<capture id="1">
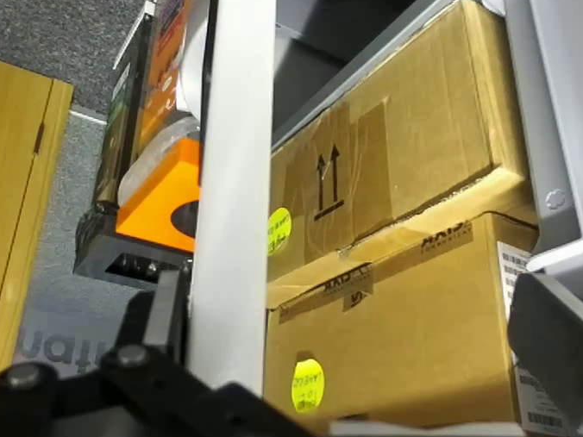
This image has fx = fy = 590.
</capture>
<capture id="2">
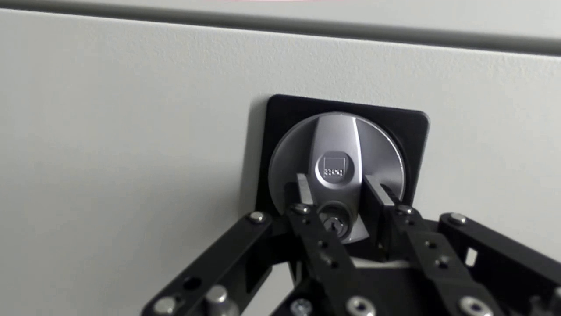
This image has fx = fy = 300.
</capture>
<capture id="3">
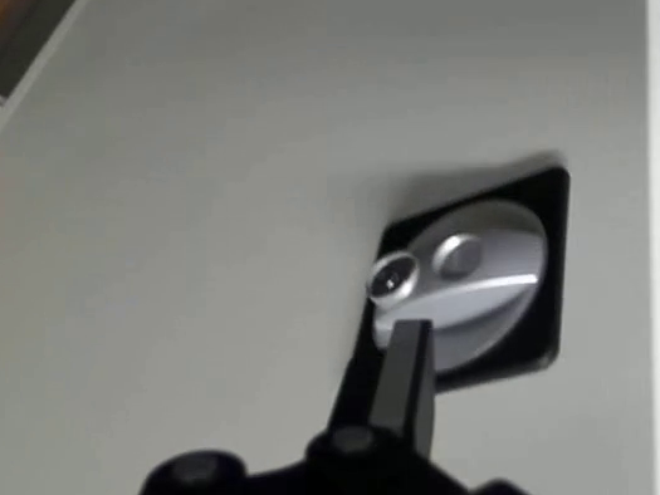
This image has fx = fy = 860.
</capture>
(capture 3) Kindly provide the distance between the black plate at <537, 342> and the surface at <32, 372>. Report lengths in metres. 0.33
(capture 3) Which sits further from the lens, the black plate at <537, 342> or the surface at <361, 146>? surface at <361, 146>
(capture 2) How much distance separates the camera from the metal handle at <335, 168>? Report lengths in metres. 0.16
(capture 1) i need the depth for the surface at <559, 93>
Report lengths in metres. 0.46
